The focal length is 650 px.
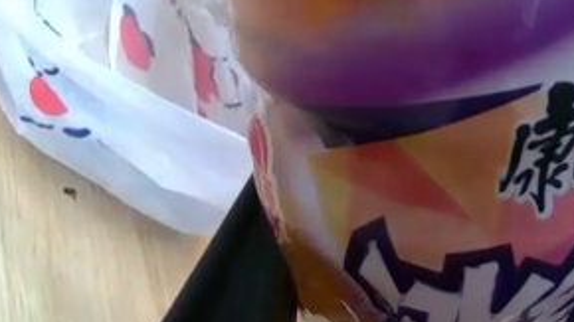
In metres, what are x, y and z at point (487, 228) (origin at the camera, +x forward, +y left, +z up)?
(0.069, -0.022, -0.007)

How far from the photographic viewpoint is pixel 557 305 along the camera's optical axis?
7.5 centimetres

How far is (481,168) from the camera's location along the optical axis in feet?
0.216

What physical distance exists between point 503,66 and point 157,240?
20.3cm

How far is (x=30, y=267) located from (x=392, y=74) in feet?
0.497

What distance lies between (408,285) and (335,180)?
0.016m

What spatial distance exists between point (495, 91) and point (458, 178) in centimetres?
1.0

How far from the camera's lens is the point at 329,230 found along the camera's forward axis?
0.077m

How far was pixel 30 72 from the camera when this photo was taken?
19.8 centimetres

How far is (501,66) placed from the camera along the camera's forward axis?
0.060 metres

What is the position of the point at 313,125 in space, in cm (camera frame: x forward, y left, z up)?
(7.1, -0.3, 0.4)

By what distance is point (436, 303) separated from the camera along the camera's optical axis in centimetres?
7.5

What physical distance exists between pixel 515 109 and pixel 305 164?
24 millimetres

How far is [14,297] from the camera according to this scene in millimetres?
178

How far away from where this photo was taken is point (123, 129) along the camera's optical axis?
0.207 metres

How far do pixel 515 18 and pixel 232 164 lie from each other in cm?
16.5

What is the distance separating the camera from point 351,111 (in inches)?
2.64

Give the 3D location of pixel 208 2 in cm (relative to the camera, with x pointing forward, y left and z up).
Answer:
(39.3, 4.4, 9.1)
